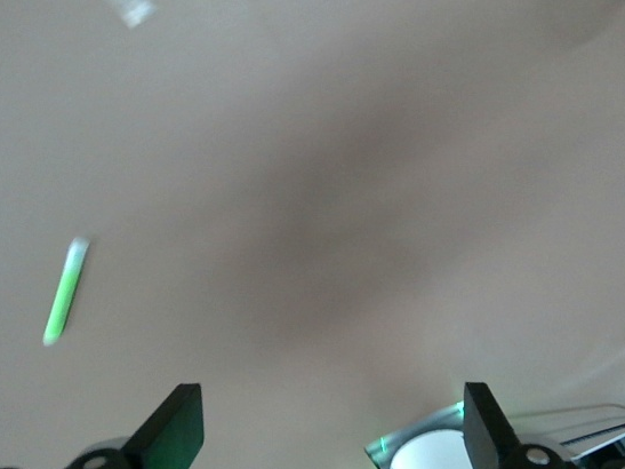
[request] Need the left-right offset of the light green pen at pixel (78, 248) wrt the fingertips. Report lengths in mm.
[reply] left: 295 mm
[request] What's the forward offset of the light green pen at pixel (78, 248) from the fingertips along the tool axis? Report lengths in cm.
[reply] 30.9 cm
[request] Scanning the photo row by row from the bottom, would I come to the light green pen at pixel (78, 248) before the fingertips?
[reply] no
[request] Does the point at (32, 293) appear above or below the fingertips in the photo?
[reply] above
